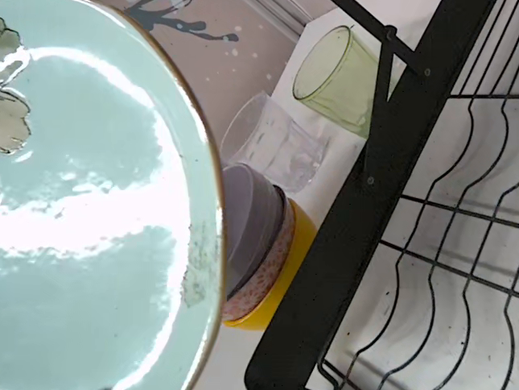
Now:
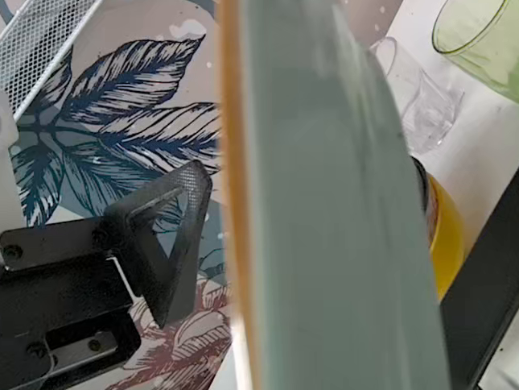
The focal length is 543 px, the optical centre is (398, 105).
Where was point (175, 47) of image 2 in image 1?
hidden
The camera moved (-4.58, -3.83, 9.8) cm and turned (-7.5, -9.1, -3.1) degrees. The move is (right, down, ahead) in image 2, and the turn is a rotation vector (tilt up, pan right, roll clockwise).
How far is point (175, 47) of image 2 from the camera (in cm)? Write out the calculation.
Same point in image 1: hidden, so can't triangulate
Depth ~ 69.6 cm
